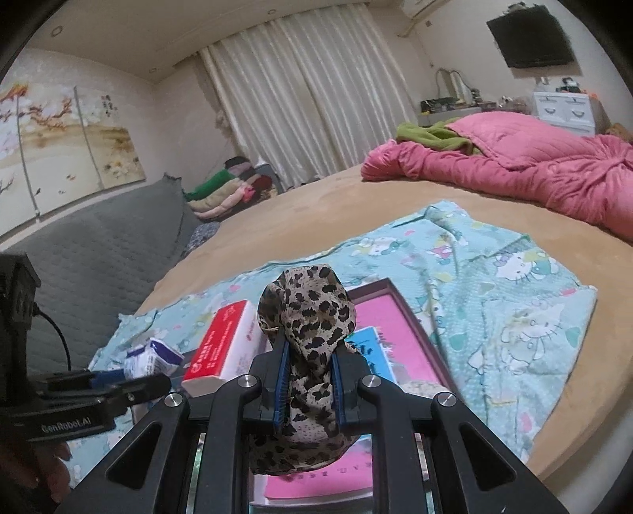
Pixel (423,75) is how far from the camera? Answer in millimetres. Around 2222 mm
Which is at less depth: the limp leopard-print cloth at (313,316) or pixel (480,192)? The limp leopard-print cloth at (313,316)
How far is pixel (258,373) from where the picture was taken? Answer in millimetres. Around 86 mm
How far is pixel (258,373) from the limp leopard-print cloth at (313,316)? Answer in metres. Around 0.035 m
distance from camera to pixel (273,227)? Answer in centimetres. Around 105.5 cm
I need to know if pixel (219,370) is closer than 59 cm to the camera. Yes
